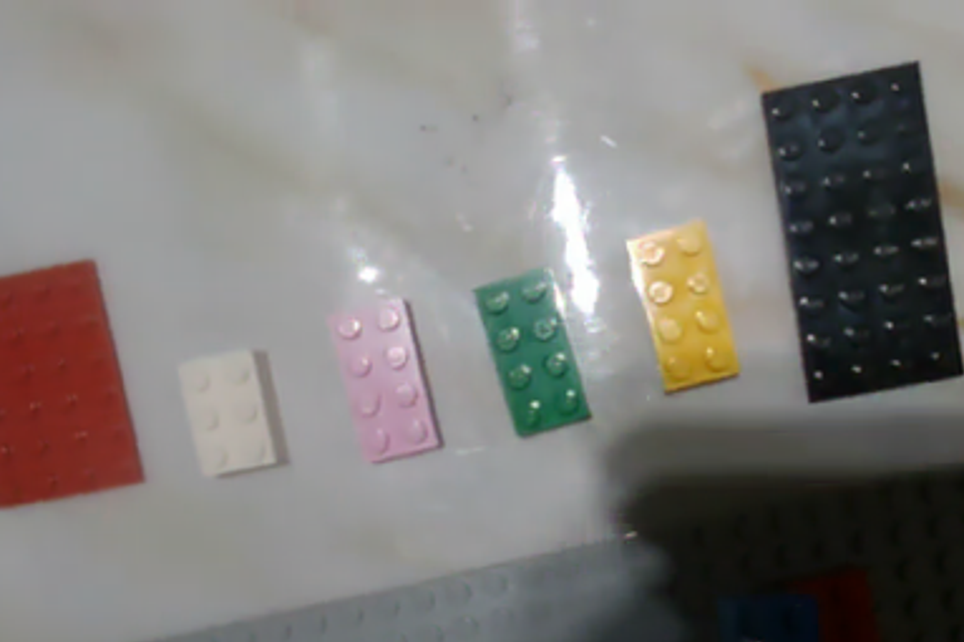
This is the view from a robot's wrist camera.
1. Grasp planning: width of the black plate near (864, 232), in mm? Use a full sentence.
The black plate near (864, 232) measures 32 millimeters across.
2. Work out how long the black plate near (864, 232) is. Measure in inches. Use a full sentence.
The longest measurement of the black plate near (864, 232) is around 2.5 inches.
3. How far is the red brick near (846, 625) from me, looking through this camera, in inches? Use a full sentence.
The red brick near (846, 625) sits 9.2 inches from the camera.
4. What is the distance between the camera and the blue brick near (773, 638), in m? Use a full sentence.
In camera coordinates, the blue brick near (773, 638) has a depth of 0.210 meters.
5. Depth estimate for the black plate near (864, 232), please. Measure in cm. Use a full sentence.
In this image, the depth of the black plate near (864, 232) is roughly 23.4 centimeters.
